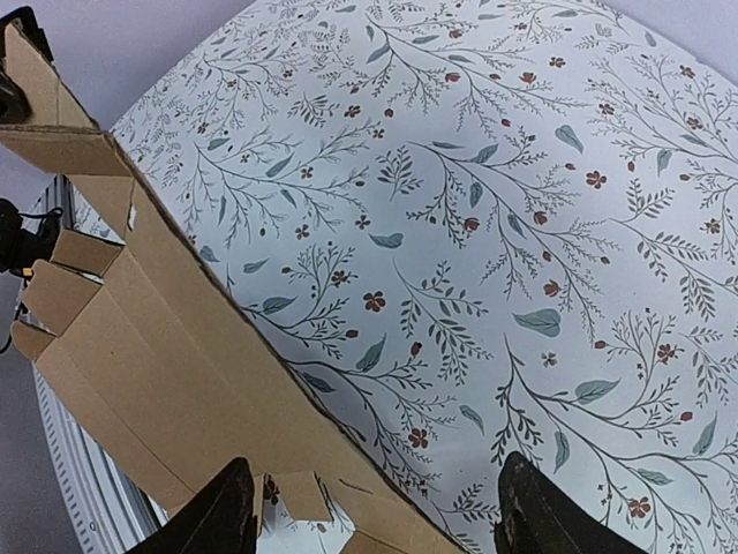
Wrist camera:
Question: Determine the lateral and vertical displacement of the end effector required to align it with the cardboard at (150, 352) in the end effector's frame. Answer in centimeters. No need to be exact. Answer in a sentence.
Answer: Aligning the claw with the cardboard at (150, 352) in the gripper frame takes 14 cm left and 5 cm down.

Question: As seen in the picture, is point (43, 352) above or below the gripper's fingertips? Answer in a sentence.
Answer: In the picture, point (43, 352) is above the gripper's fingertips.

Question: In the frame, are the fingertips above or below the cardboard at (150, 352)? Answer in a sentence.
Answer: In the frame, the fingertips are below the cardboard at (150, 352).

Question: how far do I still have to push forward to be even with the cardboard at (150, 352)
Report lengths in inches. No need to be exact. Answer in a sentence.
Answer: Along the gripper's pointing direction, the cardboard at (150, 352) lies ahead of the fingertips by 4 in.

